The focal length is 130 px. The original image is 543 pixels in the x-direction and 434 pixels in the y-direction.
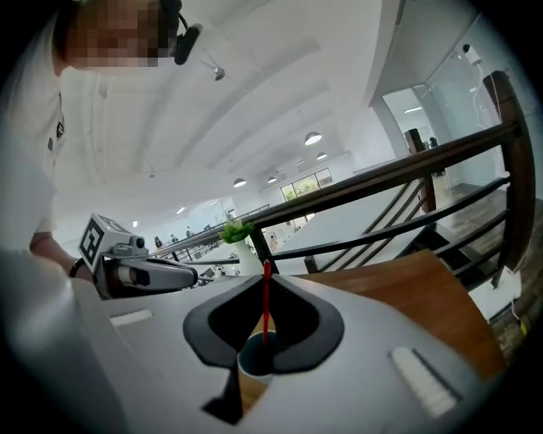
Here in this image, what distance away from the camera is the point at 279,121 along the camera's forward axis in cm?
399.5

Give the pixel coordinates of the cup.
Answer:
(254, 360)

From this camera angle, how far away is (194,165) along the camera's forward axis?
15.971 ft

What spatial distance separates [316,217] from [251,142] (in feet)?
13.922

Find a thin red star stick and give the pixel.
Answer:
[265, 305]

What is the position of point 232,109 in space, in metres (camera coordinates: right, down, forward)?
(-0.979, -2.804, 2.908)

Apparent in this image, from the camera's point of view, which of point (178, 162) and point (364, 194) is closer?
point (364, 194)

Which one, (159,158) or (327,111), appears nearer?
(159,158)

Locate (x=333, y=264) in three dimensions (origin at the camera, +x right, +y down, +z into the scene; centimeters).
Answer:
(112.9, 90.0, 194.8)

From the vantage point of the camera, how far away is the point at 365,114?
7.266 ft

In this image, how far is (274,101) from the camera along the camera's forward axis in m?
3.052

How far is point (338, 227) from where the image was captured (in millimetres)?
1842

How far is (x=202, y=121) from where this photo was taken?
292.2cm

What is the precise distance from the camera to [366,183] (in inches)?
14.36

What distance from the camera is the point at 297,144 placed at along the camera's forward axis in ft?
19.459

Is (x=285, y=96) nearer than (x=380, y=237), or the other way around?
(x=380, y=237)

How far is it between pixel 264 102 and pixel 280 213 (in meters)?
3.999

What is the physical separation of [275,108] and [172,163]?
414.1 cm

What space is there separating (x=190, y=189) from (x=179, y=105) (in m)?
3.356
